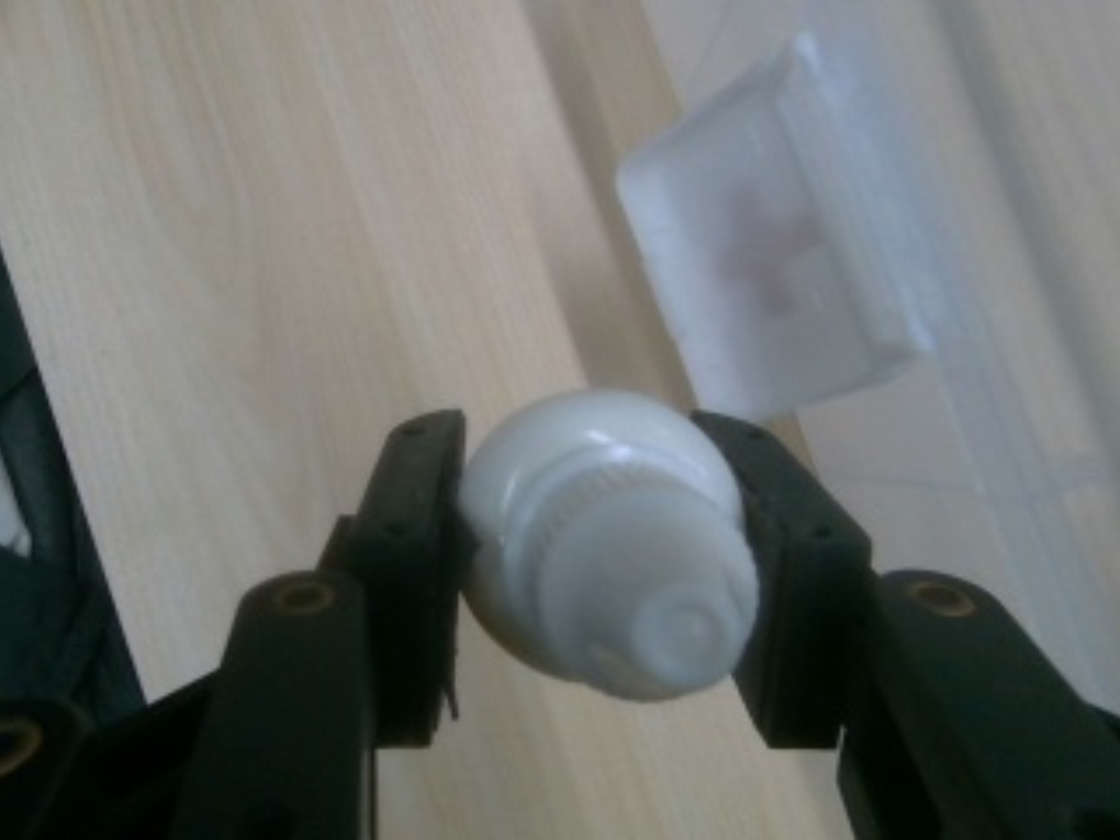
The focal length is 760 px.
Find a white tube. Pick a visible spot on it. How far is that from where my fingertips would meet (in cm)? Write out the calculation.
Where the fingertips would meet: at (562, 478), depth ≈ 11.2 cm
White tube: at (610, 547), depth ≈ 6.8 cm
Ahead = object depth − fingertip depth = 6.8 − 11.2 = -4.4 cm
Right of the fingertips ≈ 0.1 cm
Down from the fingertips ≈ 0.3 cm
Straight-line distance = √(ahead² + right² + down²) = √((-4.4)² + 0.1² + 0.3²) = 4.4 cm
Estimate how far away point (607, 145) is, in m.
0.23
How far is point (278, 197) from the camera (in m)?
0.23
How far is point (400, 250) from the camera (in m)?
0.23
